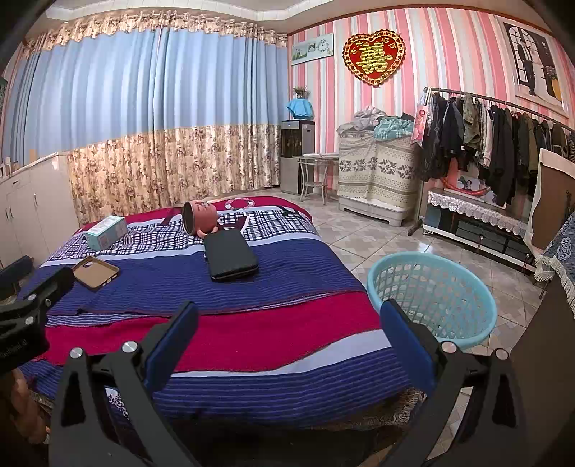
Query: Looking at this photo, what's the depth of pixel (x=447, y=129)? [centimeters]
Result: 125.0 centimeters
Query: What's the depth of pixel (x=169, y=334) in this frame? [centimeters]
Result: 7.4 centimeters
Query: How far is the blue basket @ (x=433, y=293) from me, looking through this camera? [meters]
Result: 0.398 meters
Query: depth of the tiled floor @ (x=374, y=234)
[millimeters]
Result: 1766 millimeters
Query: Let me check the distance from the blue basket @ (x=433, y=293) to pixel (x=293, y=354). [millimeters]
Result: 363 millimeters
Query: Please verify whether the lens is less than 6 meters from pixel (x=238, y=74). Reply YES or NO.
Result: YES
